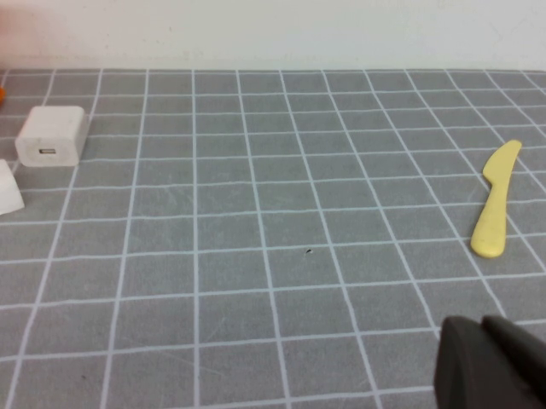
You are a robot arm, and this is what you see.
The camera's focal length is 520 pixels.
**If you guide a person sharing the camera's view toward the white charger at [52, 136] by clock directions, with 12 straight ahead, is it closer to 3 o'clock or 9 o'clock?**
9 o'clock

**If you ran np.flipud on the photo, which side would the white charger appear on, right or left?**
left

